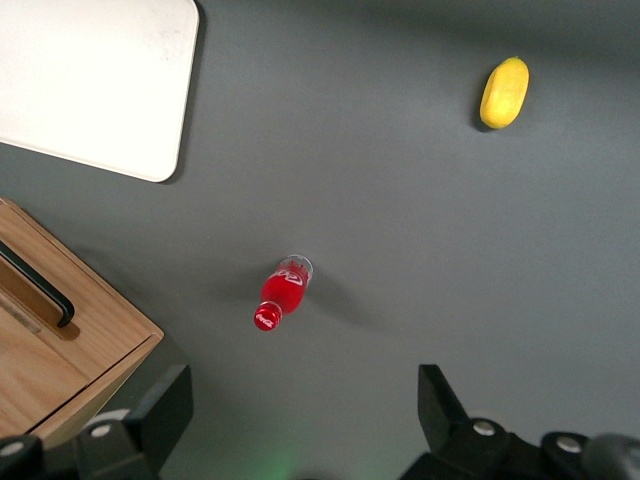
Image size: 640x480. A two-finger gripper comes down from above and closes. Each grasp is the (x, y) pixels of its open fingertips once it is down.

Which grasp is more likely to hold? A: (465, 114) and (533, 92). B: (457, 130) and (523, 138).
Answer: A

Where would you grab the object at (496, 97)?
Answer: [[469, 83], [531, 109]]

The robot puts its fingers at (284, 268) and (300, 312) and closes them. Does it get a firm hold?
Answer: No

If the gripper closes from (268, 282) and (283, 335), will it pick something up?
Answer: Yes

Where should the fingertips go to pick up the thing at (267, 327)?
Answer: [[252, 299], [290, 320]]

